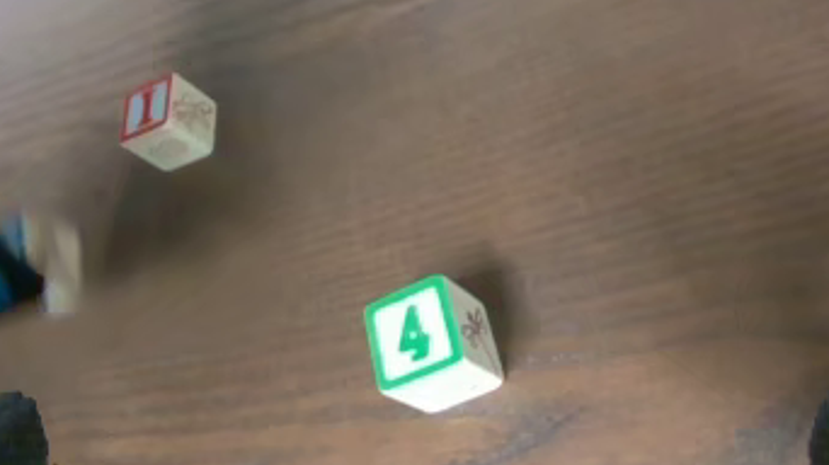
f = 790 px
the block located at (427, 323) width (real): 37 mm
